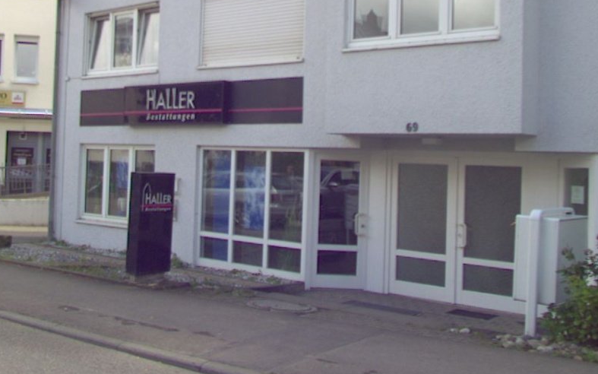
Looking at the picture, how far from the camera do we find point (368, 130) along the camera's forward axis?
10.3 meters

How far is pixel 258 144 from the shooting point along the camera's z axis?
1200 centimetres

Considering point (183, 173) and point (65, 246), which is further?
point (65, 246)

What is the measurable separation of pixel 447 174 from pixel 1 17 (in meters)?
20.6

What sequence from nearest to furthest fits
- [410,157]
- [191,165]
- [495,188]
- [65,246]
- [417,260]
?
1. [495,188]
2. [410,157]
3. [417,260]
4. [191,165]
5. [65,246]

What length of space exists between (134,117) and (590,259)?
8.35 metres

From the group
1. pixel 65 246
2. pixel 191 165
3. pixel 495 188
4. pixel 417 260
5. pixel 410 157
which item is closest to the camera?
pixel 495 188

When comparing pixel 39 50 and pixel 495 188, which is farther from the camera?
pixel 39 50

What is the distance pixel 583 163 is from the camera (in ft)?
31.3

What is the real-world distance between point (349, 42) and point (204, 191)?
397 centimetres

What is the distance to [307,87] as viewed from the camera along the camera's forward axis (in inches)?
450

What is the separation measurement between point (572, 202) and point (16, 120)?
70.2 feet

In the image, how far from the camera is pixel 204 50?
41.9 feet

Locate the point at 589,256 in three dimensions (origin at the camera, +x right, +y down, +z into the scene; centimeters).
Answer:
(297, 68, 824)

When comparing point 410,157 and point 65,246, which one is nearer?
point 410,157

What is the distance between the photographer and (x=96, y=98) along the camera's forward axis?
14381mm

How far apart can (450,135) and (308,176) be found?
2.29 meters

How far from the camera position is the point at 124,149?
46.2ft

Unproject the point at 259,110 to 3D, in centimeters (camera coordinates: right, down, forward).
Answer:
(-65, -118, 1201)

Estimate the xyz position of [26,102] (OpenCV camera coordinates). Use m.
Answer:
(-9.86, -2.96, 26.45)

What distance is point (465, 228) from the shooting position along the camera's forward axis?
35.7 feet

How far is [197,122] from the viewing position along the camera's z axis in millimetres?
12542

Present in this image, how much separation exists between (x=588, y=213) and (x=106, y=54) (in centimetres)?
948
